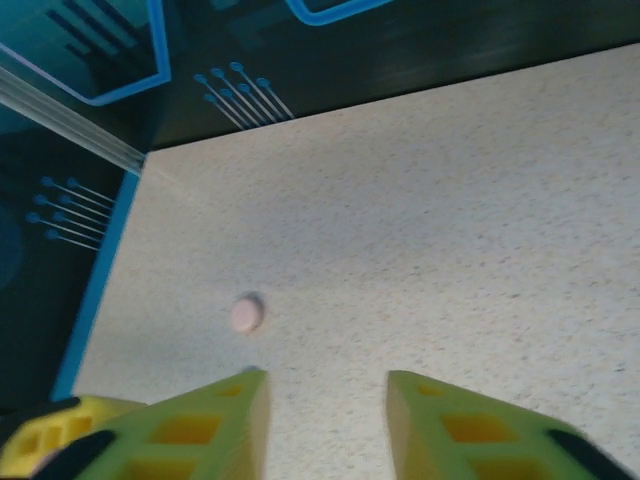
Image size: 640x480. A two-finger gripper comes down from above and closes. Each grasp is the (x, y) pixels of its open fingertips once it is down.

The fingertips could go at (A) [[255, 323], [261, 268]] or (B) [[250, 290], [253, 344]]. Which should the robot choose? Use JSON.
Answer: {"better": "B", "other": "finger_hits_object"}

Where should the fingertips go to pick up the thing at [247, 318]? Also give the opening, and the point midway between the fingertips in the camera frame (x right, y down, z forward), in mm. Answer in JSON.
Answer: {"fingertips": [[242, 340], [257, 293]], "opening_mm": 66, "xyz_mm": [-99, 101, 546]}

